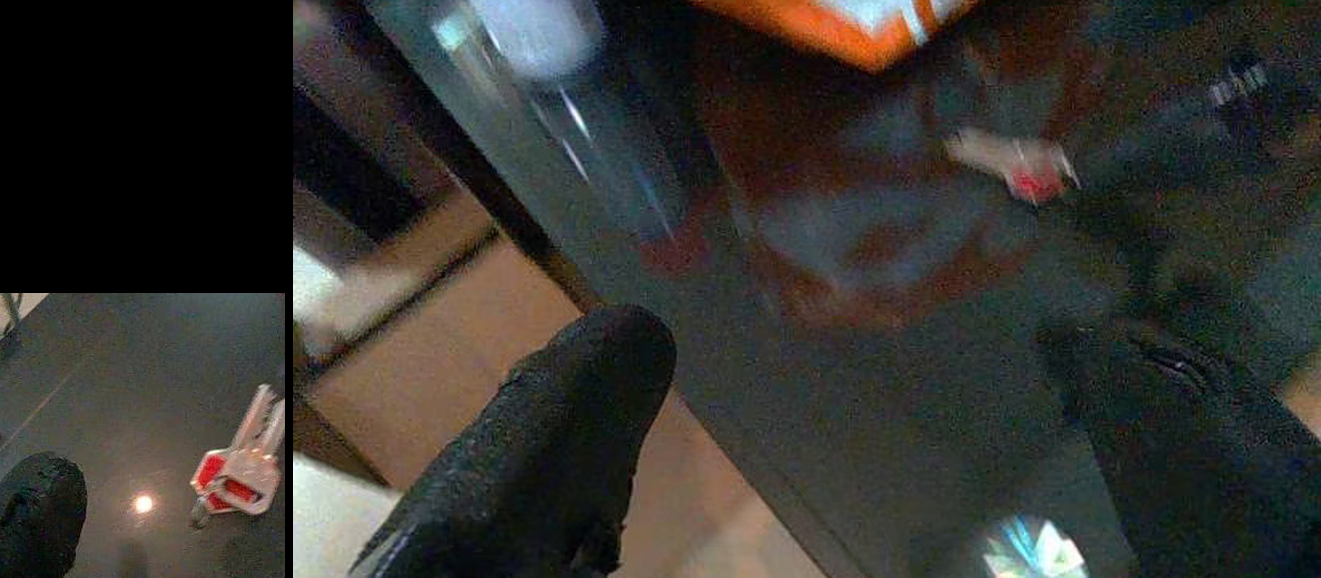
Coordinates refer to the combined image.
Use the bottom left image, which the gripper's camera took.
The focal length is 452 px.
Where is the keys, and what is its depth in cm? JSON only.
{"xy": [236, 470], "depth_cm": 15.2}
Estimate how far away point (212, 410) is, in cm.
19.4
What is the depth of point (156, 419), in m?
0.195
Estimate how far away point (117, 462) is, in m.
0.188
